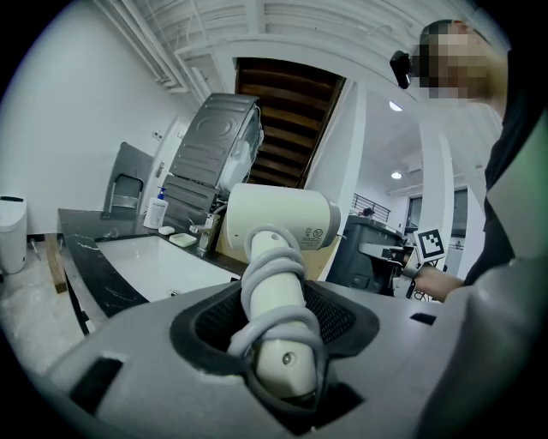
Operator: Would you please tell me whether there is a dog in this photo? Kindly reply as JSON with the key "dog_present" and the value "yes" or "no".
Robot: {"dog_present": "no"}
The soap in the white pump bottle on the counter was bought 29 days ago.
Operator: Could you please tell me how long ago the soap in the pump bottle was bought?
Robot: 29 days ago
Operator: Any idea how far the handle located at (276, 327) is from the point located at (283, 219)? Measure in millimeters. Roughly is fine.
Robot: about 96 mm
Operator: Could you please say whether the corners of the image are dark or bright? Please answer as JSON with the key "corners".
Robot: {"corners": "dark"}
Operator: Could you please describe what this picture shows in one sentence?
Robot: A fisheye view shows a gripper holding a pale hair dryer with its grey cord wrapped around the handle, in a white-walled room with a dark countertop and a person with a blurred face on the right.
